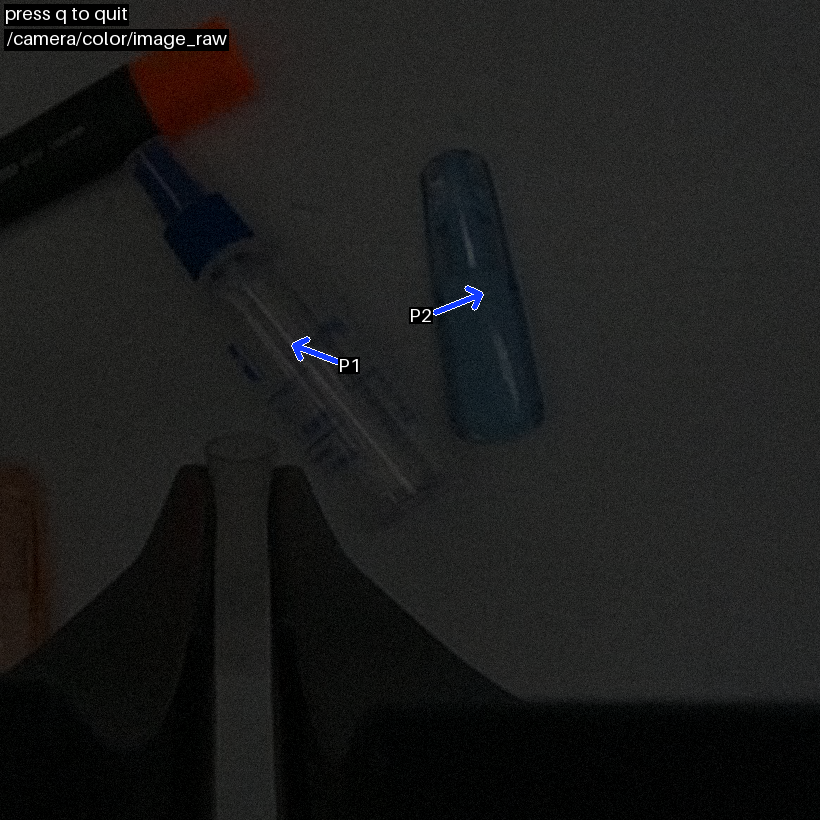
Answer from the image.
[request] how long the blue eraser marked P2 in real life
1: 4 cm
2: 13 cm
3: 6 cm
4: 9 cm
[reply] 4
